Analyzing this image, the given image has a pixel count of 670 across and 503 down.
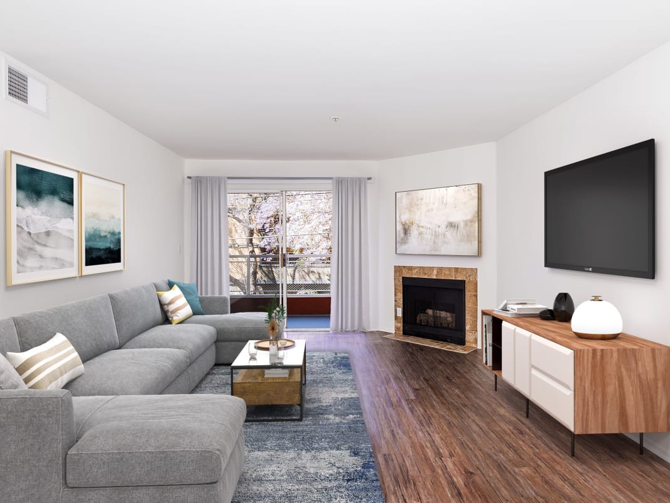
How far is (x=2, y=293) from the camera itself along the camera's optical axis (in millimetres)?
2964

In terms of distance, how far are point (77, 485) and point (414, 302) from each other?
4708 mm

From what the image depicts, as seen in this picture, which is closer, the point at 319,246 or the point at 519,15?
the point at 519,15

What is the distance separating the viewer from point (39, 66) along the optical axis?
315 centimetres

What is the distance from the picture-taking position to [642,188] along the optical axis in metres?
2.71

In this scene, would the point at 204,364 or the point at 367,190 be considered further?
the point at 367,190

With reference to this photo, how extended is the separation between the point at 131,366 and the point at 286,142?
3103 millimetres

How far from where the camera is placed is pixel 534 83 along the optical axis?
326cm

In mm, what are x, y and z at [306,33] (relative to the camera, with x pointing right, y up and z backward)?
(-164, 1249, -2529)

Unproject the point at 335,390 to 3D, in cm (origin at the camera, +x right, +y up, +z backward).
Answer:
(0, -120, -381)

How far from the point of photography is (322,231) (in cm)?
649

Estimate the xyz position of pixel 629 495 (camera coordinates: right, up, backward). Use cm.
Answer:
(150, -124, -219)

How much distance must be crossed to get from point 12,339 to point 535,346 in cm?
321

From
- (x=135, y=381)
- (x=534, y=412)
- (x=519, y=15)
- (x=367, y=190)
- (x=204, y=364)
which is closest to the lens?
(x=519, y=15)

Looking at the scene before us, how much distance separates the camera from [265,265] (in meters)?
6.47

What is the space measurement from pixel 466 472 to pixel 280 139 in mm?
3849

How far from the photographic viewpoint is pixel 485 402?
3.52m

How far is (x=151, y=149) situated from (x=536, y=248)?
14.3ft

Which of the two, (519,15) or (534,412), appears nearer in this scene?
(519,15)

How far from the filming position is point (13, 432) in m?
1.84

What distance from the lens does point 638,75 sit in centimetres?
280

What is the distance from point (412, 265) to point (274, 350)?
10.1ft

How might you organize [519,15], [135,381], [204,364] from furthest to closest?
1. [204,364]
2. [135,381]
3. [519,15]
